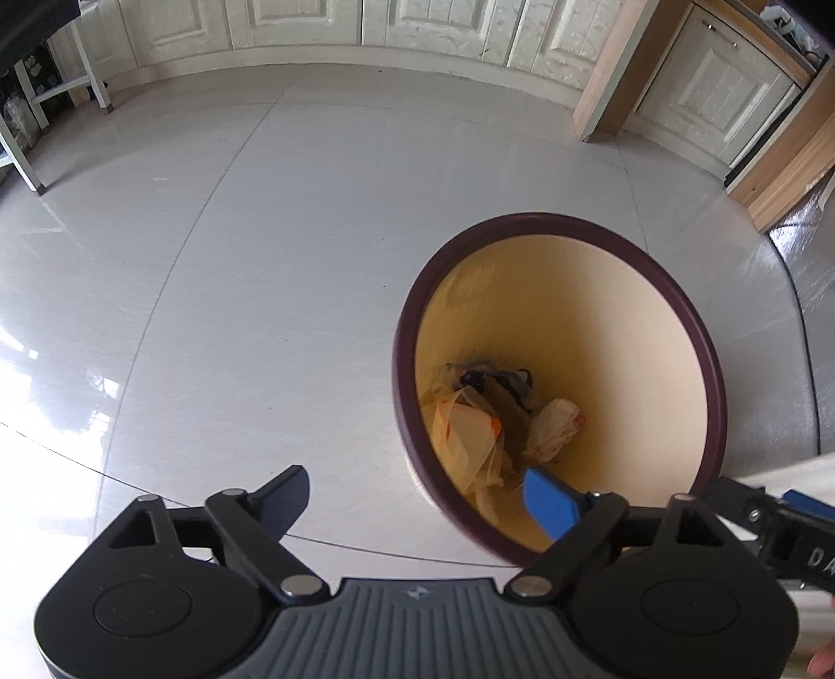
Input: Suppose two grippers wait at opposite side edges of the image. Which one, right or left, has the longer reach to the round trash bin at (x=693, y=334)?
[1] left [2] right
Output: 1
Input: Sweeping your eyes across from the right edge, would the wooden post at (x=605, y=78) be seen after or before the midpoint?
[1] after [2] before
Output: 2
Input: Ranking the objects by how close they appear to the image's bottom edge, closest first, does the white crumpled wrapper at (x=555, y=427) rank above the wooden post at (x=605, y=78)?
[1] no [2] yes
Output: 2
